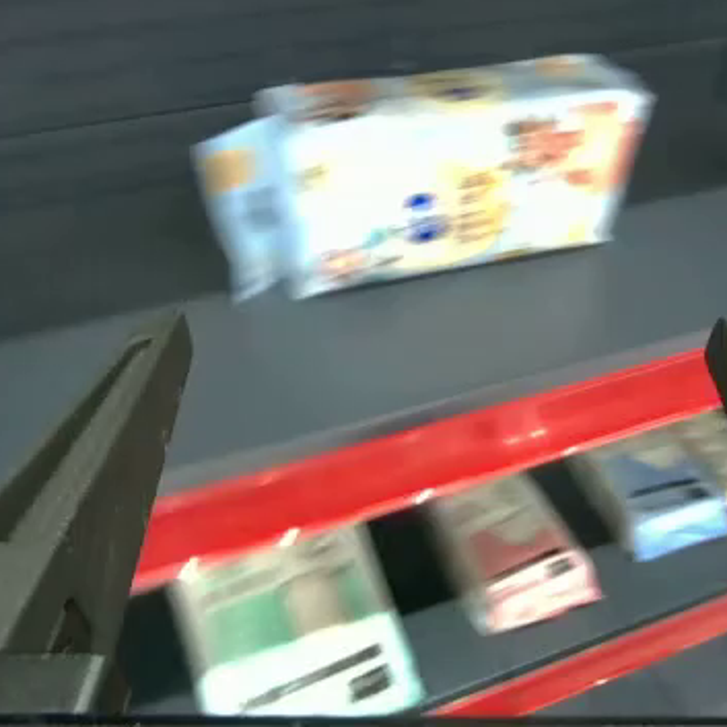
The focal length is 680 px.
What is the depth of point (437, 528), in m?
0.739
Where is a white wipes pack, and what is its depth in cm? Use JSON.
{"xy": [435, 171], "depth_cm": 37.8}
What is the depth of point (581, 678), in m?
0.679
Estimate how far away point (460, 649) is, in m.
0.667
